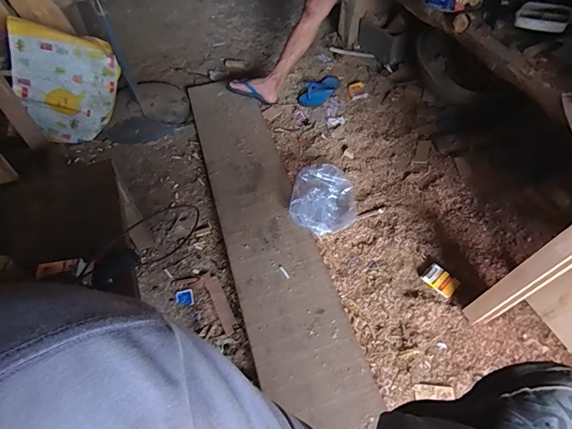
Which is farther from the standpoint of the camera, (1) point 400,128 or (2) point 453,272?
(1) point 400,128

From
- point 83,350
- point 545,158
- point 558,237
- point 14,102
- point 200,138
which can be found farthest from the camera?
point 200,138

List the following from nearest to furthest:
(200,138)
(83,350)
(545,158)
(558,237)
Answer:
(83,350), (558,237), (545,158), (200,138)

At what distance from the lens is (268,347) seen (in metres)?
0.987

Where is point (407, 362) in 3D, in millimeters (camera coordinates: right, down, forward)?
(317, 385, 983)

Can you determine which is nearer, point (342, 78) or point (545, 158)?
point (545, 158)

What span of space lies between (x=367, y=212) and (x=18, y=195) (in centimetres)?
98.9

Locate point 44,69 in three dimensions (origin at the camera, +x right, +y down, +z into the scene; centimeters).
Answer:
(-79.9, -48.1, 123.7)

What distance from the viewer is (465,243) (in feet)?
3.812

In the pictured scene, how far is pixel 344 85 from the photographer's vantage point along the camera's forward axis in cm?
171.5

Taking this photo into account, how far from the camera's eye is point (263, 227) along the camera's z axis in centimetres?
119.8

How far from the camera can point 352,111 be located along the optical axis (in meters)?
1.611

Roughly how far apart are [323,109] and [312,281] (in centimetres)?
84.5

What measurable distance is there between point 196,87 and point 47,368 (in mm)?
1659

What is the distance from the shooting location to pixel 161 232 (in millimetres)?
1249

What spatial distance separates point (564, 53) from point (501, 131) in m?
0.367

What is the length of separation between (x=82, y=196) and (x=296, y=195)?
0.628 m

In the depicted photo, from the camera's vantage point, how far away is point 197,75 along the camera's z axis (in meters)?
1.717

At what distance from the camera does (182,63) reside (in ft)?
5.928

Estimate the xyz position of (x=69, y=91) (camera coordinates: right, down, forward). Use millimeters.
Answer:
(-747, -425, 1286)

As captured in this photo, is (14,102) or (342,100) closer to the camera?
(14,102)

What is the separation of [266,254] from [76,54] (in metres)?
0.924

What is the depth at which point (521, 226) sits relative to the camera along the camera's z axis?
1.143 m
